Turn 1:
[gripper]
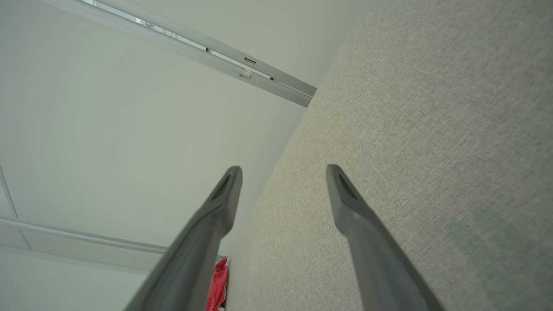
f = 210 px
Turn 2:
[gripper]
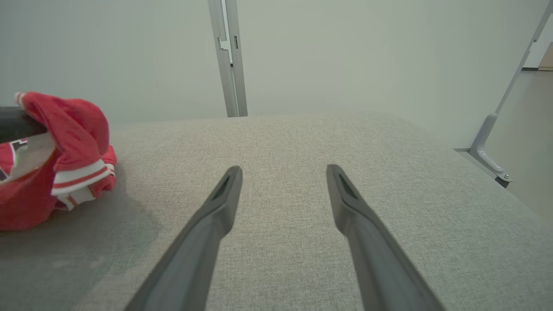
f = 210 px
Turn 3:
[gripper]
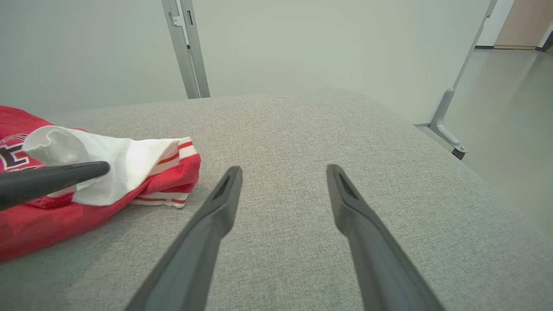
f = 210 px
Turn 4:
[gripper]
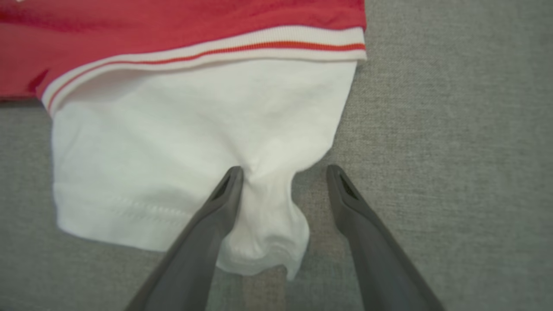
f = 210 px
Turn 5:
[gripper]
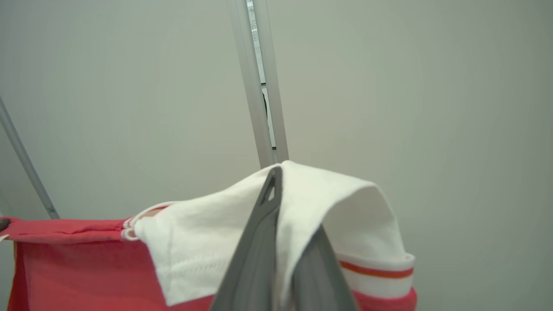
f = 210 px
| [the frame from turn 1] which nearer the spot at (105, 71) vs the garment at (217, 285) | the garment at (217, 285) |
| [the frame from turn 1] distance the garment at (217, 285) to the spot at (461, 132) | 59.8cm |
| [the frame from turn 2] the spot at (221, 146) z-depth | 34.8cm |
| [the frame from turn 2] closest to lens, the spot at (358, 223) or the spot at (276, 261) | the spot at (358, 223) |
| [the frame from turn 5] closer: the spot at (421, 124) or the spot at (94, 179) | the spot at (421, 124) |
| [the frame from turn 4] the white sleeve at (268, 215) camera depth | 8.6cm |
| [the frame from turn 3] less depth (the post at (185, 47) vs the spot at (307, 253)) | the spot at (307, 253) |
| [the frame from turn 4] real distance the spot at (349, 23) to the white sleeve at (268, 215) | 9.8cm |
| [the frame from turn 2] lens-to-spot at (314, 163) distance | 31.0cm |
